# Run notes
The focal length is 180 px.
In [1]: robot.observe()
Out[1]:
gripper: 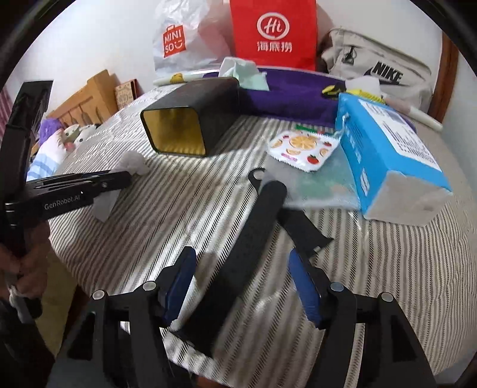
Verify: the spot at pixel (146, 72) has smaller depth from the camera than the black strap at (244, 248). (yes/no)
No

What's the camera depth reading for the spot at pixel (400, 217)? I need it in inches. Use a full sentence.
The z-distance from the camera to the spot at pixel (400, 217) is 4.6 in.

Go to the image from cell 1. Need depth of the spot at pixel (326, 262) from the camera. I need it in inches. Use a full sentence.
From where the picture was taken, the spot at pixel (326, 262) is about 4.6 in away.

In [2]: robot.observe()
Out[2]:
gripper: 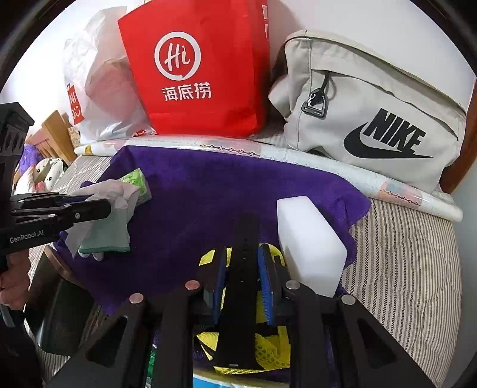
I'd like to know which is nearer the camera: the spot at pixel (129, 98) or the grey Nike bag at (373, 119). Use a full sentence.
Of the spot at pixel (129, 98) and the grey Nike bag at (373, 119), nearest the camera position is the grey Nike bag at (373, 119).

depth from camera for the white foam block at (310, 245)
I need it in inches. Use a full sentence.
Seen from the camera, the white foam block at (310, 245) lies at a depth of 4.3 in.

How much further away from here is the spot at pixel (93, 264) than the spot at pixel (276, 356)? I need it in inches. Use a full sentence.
The spot at pixel (93, 264) is farther from the camera than the spot at pixel (276, 356) by 3.4 in.

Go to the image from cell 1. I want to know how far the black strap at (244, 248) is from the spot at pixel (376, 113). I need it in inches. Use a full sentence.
Measured in 3D, the distance from the black strap at (244, 248) to the spot at pixel (376, 113) is 7.4 in.

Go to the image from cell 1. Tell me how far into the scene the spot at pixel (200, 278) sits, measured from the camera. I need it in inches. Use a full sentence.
Seen from the camera, the spot at pixel (200, 278) lies at a depth of 4.6 in.

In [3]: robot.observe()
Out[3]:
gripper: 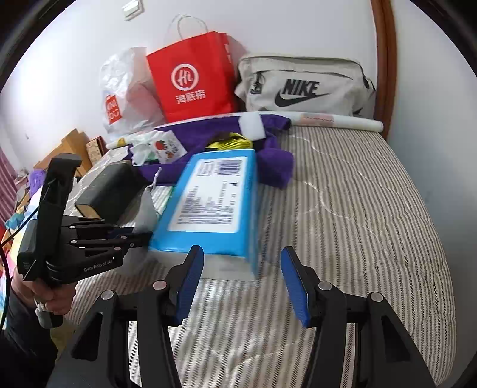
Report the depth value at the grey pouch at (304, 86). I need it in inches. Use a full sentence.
In camera coordinates, the grey pouch at (304, 86) has a depth of 14.1 in.

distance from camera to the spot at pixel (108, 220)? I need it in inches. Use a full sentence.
The photo places the spot at pixel (108, 220) at a depth of 9.5 in.

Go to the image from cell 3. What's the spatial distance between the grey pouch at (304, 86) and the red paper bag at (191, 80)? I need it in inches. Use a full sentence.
The actual distance between the grey pouch at (304, 86) and the red paper bag at (191, 80) is close to 12.1 in.

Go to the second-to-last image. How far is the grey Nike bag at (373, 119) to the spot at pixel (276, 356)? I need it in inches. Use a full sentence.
The grey Nike bag at (373, 119) and the spot at pixel (276, 356) are 9.7 in apart.

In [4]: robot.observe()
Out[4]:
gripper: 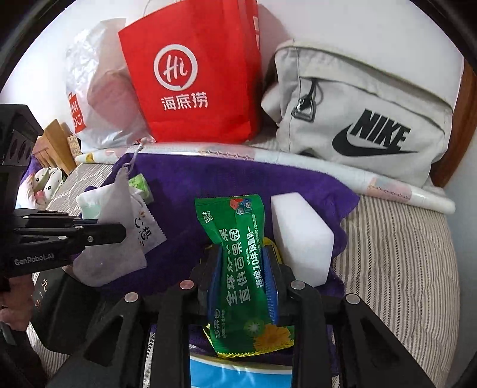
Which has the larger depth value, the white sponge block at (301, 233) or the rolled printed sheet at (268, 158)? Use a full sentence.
Depth comparison of the white sponge block at (301, 233) and the rolled printed sheet at (268, 158): the farther is the rolled printed sheet.

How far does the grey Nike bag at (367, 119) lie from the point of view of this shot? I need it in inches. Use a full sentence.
The distance from the camera to the grey Nike bag at (367, 119) comes out to 7.1 in.

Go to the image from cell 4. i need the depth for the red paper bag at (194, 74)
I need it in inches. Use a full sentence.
The red paper bag at (194, 74) sits 8.8 in from the camera.

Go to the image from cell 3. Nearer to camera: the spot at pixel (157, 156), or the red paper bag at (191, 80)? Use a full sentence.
Of the spot at pixel (157, 156) and the red paper bag at (191, 80), the shallower in depth is the spot at pixel (157, 156).

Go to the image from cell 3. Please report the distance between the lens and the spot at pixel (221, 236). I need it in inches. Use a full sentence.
The spot at pixel (221, 236) appears at a camera distance of 5.6 in.

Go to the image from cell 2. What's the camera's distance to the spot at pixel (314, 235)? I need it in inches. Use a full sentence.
From where the picture was taken, the spot at pixel (314, 235) is about 4.4 in away.

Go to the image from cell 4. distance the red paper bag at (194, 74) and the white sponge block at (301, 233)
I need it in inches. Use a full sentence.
As the crow flies, the red paper bag at (194, 74) to the white sponge block at (301, 233) is 10.5 in.

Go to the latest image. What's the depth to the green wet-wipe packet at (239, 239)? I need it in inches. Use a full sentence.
Relative to the camera, the green wet-wipe packet at (239, 239) sits at a depth of 5.0 in.

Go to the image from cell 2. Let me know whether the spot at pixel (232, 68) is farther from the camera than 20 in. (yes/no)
No

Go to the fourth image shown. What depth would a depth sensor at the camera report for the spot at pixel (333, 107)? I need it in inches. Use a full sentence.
The range from the camera to the spot at pixel (333, 107) is 7.6 in.

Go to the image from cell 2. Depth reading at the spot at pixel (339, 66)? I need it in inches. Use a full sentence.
Along the camera's viewing axis, the spot at pixel (339, 66) is 6.0 in out.

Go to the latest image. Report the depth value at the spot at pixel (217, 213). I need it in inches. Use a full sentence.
Seen from the camera, the spot at pixel (217, 213) lies at a depth of 5.5 in.

